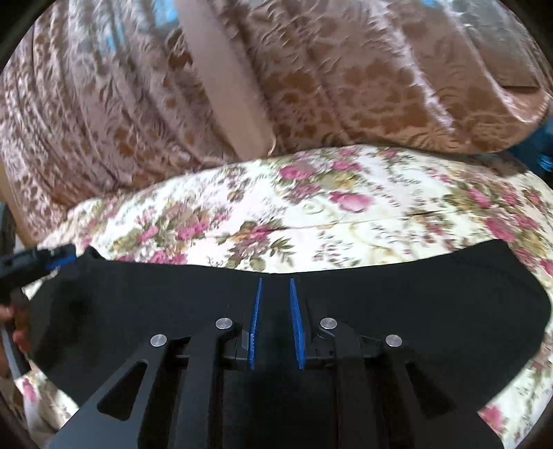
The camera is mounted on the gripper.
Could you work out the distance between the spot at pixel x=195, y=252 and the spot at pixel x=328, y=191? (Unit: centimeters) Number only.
22.0

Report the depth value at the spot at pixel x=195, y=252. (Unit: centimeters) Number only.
26.4

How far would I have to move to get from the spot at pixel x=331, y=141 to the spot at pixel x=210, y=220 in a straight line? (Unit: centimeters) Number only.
35.9

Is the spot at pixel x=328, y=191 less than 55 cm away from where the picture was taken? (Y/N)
Y

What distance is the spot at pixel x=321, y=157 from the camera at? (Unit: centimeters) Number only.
42.3

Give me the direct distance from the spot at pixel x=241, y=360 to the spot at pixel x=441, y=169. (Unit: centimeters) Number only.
45.9

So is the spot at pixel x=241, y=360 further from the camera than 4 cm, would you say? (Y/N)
Y

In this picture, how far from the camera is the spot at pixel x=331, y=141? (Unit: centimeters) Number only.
49.0

